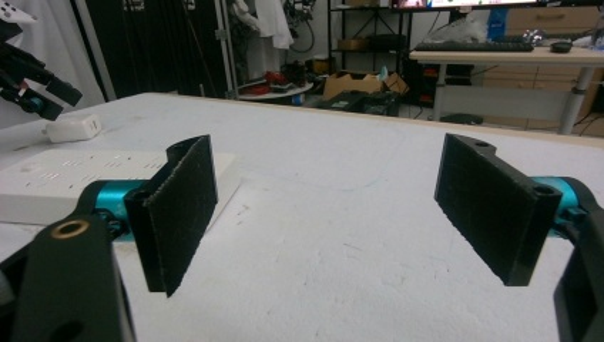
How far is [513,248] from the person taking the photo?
0.078 m

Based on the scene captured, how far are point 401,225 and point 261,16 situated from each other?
3.047 metres

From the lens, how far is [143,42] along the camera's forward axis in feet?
6.000

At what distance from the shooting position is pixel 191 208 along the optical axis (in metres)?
0.090

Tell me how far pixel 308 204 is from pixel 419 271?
0.104 meters

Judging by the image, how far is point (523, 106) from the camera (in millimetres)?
1559

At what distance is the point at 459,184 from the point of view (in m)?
0.101

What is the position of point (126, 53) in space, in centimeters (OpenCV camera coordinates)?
(-99.6, -67.1, 174.4)

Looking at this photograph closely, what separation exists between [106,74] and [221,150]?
1674mm

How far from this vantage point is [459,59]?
1191 millimetres

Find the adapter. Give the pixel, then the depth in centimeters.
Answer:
[73,128], 42.2 centimeters

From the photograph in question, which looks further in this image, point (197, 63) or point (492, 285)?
point (197, 63)

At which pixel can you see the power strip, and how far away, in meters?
(71, 178), 0.264 meters

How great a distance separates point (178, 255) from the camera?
8.1 cm

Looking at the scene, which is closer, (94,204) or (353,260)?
(94,204)

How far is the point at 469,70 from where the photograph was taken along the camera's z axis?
241.7cm

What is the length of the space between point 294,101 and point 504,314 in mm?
3003

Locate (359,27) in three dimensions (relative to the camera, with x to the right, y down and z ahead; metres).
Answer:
(0.613, -1.510, 3.237)

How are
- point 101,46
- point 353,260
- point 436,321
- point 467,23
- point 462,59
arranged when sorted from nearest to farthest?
1. point 436,321
2. point 353,260
3. point 462,59
4. point 467,23
5. point 101,46
